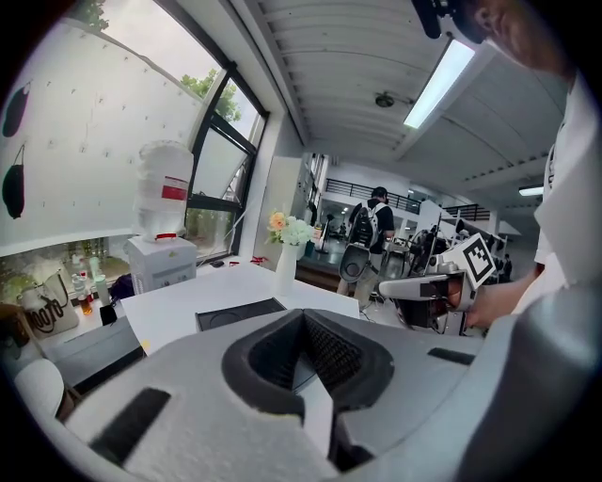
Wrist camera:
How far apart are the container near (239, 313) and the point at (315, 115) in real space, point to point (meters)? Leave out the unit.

2.95

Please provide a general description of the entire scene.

The photo shows an indoor space with a white corrugated ceiling, fluorescent lighting and large dark-framed windows on the left. A white table holding a vase of pale flowers stands beyond a gripper in the foreground, and a large water bottle sits on a white unit near the window. A person is partly visible at the right edge, while another person wearing a backpack stands in the background.

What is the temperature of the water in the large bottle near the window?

The temperature of the water cannot be determined from the photo.

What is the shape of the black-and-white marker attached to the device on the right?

It is square.

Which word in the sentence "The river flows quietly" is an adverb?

The adverb is "quietly".

